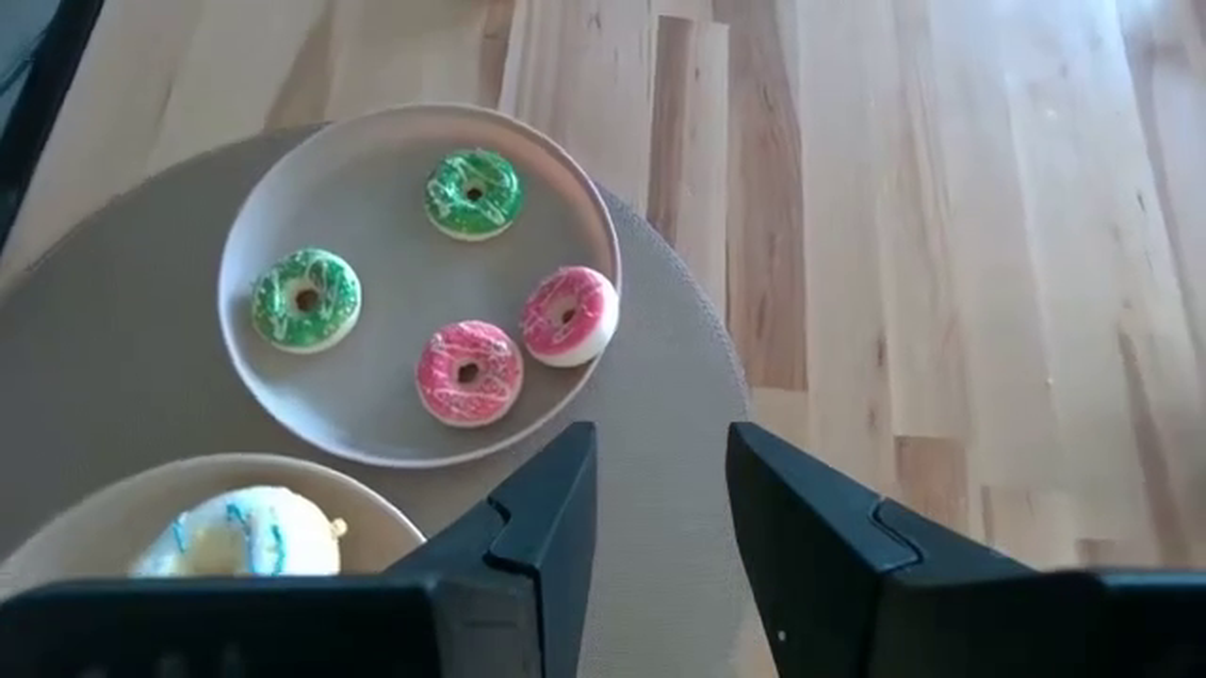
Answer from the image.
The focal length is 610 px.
[request] Split the photo with one vertical cut so the pink-iced donut at (472, 360) and the white donut at (257, 533) land in different parts: is the pink-iced donut at (472, 360) in the left or right part? Answer in JSON.
[reply] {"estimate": "right"}
[request] If this photo were mirrored left-to-right, would the white donut at (257, 533) then appear to the right of the pink-iced donut at (472, 360)? Answer in JSON.
[reply] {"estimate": "yes"}
